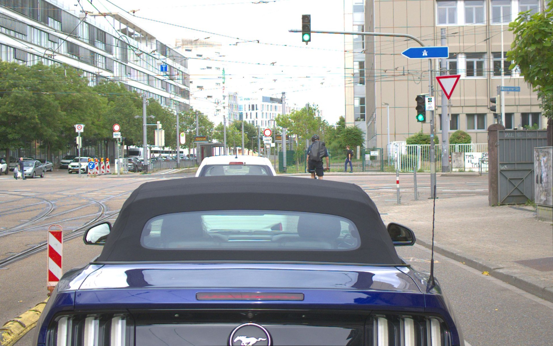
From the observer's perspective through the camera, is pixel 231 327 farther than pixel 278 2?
No

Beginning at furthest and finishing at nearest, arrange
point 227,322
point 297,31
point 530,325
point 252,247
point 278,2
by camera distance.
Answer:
point 297,31 > point 278,2 > point 530,325 > point 252,247 > point 227,322

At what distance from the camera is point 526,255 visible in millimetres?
13829

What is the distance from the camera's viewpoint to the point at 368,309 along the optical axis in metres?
3.63

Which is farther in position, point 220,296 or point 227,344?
point 220,296

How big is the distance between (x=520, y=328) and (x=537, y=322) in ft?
1.43

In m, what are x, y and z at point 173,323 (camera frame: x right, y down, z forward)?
(-0.37, 0.56, 3.60)

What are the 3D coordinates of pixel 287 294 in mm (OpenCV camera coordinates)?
(50, 480, 3826)

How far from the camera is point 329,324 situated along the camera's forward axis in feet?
11.8

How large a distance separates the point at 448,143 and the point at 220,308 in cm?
6702

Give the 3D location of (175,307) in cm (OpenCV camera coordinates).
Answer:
(-37, 50, 364)

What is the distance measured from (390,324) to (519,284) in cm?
837

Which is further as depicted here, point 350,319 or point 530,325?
point 530,325

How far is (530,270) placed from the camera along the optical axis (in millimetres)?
12372

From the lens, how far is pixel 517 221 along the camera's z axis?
19.3m

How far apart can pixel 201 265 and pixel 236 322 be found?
26.4 inches

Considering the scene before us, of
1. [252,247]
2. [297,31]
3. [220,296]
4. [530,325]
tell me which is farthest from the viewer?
[297,31]

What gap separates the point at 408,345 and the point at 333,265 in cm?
68

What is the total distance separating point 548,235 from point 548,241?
88 centimetres

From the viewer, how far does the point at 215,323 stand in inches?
144

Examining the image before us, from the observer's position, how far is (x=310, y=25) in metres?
29.4

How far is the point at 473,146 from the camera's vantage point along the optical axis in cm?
7344

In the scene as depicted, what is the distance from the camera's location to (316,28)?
29371mm
